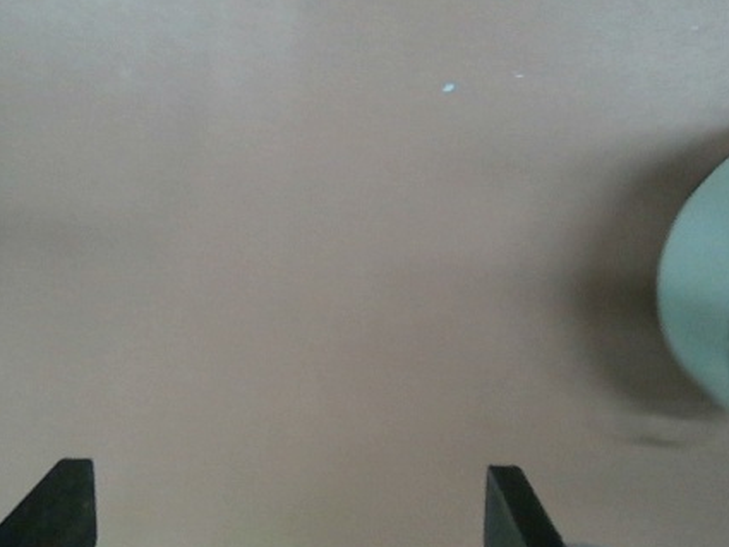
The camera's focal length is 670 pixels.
Prompt: What's the distance from my viewpoint to the spot at pixel (235,472)?
A. 63.3 cm B. 131.9 cm C. 274.9 cm
Response: A

Prompt: From where this photo was taken, how far away is the spot at pixel (295,218)?
A. 55.5 cm B. 33.7 cm
Response: A

Prompt: Say the depth of the spot at pixel (465,294).
A. 57.4 cm B. 32.7 cm
Response: A

Prompt: Compare the spot at pixel (493,26) with the spot at pixel (463,453): which one is closer to the camera?
A. the spot at pixel (463,453) B. the spot at pixel (493,26)
Response: B

Prompt: What's the distance to the spot at pixel (450,57) from the camera position?
A. 51.4 cm B. 30.6 cm
Response: A

Prompt: Please report the distance between the lens and the spot at pixel (630,228).
A. 80.7 cm B. 55.4 cm C. 117.5 cm
Response: B

Prompt: Between the spot at pixel (463,453) and the spot at pixel (493,26), what's the distance?
A. 9.7 cm B. 37.2 cm C. 19.0 cm
Response: B

